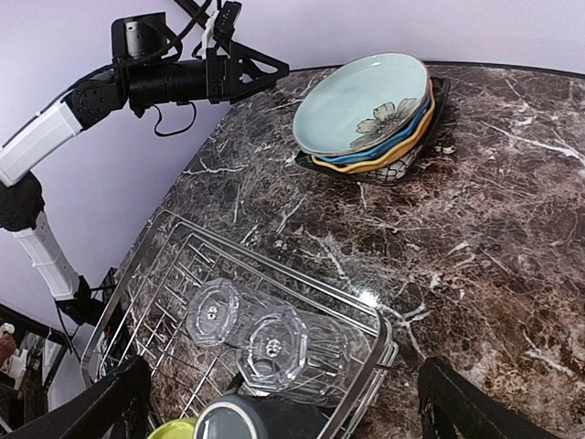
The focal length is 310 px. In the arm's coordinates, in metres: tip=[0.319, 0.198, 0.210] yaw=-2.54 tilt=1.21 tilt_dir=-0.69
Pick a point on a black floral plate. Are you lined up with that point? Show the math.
Black floral plate: at (388, 176)
Where the gripper would land, going straight down: (422, 399)
Error right in the picture ≈ 0.018 m (measured parallel to the ground, though from here the point appears left of the landing spot)
Error up in the picture ≈ 0.239 m
Picture right, in the arm's axes = (cos(yaw), sin(yaw)) = (cos(-2.54), sin(-2.54)) = (-0.824, -0.566)
Picture up, in the arm's axes = (-sin(yaw), cos(yaw)) = (0.566, -0.824)
Move = error right × picture right + error up × picture up = 0.018 × (-0.824, -0.566) + 0.239 × (0.566, -0.824) = (0.120, -0.207) m
Target = tip + move = (0.319, 0.198) + (0.120, -0.207) = (0.439, -0.009) m
Length of the move = √(0.120² + (-0.207)²) = 0.239 m
Lined up (within 0.02 m)? 0.239 ≥ 0.02, so no
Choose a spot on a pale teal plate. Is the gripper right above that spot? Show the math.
Pale teal plate: at (368, 98)
Where the gripper would land, going straight down: (422, 399)
Error right in the picture ≈ 0.034 m (measured parallel to the ground, though from here the point appears left of the landing spot)
Error up in the picture ≈ 0.353 m
Picture right, in the arm's axes = (cos(yaw), sin(yaw)) = (cos(-2.54), sin(-2.54)) = (-0.824, -0.566)
Picture up, in the arm's axes = (-sin(yaw), cos(yaw)) = (0.566, -0.824)
Move = error right × picture right + error up × picture up = 0.034 × (-0.824, -0.566) + 0.353 × (0.566, -0.824) = (0.172, -0.310) m
Target = tip + move = (0.319, 0.198) + (0.172, -0.310) = (0.491, -0.112) m
Length of the move = √(0.172² + (-0.310)²) = 0.355 m
Lined up (within 0.02 m)? 0.355 ≥ 0.02, so no
